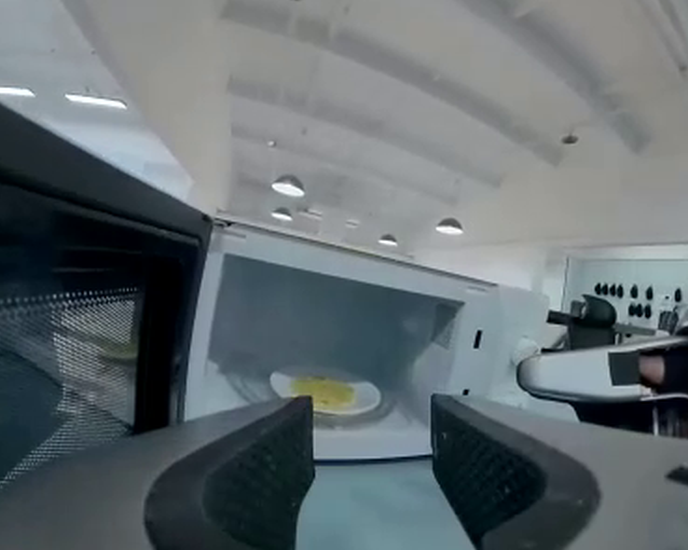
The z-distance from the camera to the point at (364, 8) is 222.3 cm.
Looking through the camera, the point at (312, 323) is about 56.1 cm away.
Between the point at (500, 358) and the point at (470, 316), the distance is 6.7 cm.
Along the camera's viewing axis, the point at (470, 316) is 33.2 cm out.
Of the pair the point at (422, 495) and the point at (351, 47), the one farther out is the point at (351, 47).
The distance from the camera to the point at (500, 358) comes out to 31.4 cm.
